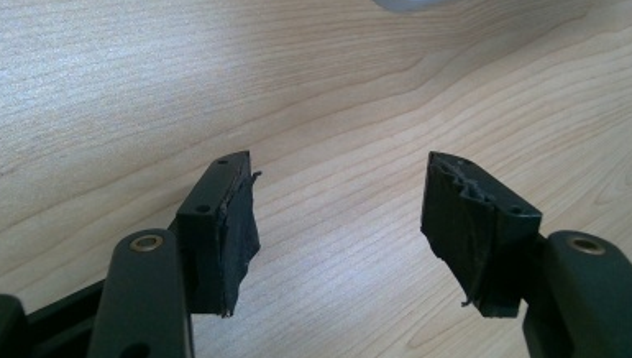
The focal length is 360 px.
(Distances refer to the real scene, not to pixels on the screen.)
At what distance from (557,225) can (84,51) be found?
0.269m

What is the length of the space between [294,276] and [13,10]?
12.2 cm

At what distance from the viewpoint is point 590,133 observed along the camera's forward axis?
0.248 meters

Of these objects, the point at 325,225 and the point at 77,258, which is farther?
the point at 325,225

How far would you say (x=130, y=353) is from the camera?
1.87 inches

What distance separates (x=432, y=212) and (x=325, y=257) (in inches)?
2.33

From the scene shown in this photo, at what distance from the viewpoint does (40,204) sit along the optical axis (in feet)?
0.322

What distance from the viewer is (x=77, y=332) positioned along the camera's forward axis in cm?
6.0

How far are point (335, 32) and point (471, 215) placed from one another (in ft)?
0.315

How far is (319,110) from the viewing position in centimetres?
14.2

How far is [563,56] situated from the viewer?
228mm

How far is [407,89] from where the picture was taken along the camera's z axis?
16.4cm

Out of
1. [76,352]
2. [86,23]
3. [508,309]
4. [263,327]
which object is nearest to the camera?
[76,352]

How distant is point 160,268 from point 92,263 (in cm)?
6.0

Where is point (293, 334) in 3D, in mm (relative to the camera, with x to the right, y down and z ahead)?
(-9, 62, 141)

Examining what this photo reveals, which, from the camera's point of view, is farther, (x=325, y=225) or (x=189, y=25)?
(x=325, y=225)

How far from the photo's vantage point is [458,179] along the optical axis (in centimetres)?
8.8

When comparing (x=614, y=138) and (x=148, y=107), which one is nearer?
(x=148, y=107)

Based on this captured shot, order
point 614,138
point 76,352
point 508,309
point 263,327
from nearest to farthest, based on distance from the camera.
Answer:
point 76,352, point 508,309, point 263,327, point 614,138

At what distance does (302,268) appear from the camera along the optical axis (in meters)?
0.142

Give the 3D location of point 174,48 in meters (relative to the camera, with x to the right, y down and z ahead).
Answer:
(-0.046, -0.043, 0.113)

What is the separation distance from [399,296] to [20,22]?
0.567 feet

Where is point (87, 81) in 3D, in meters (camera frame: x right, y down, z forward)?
(-0.068, -0.029, 0.102)
